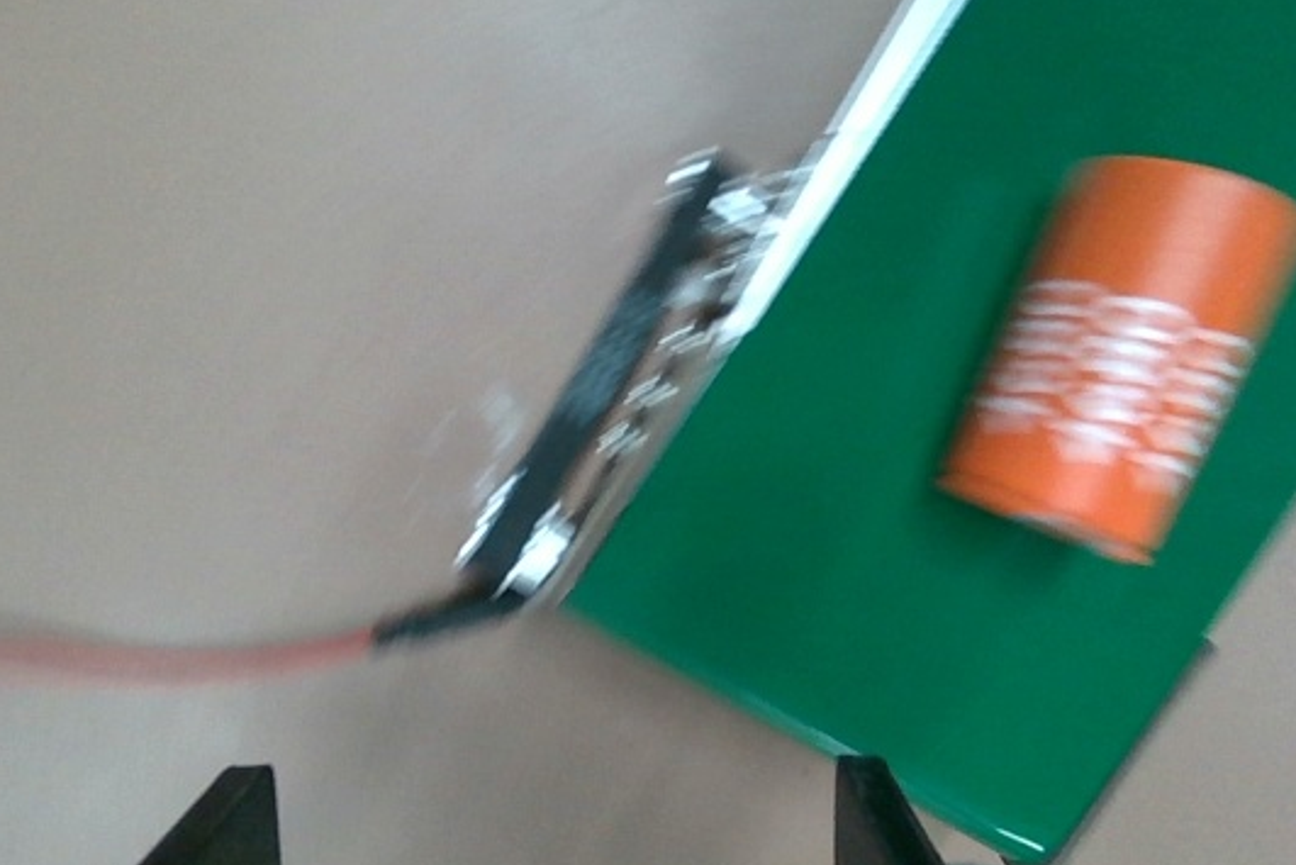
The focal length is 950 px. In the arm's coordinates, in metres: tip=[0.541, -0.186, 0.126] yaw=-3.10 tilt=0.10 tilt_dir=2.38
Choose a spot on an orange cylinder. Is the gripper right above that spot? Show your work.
Orange cylinder: at (1168, 257)
Where the gripper would land: (558, 555)
Offset right in the picture ~ 0.135 m
Offset up in the picture ~ 0.088 m
Picture right, in the arm's axes = (cos(yaw), sin(yaw)) = (cos(-3.10), sin(-3.10)) = (-0.999, -0.042)
Picture up, in the arm's axes = (-sin(yaw), cos(yaw)) = (0.042, -0.999)
Move = offset right * picture right + offset up * picture up = 0.135 * (-0.999, -0.042) + 0.088 * (0.042, -0.999) = (-0.131, -0.094) m
Target = tip + move = (0.541, -0.186) + (-0.131, -0.094) = (0.410, -0.280) m
Length of the move = sqrt((-0.131)**2 + (-0.094)**2) = 0.161 m
Lined up (within 0.02 m)? 0.161 >= 0.02, so no
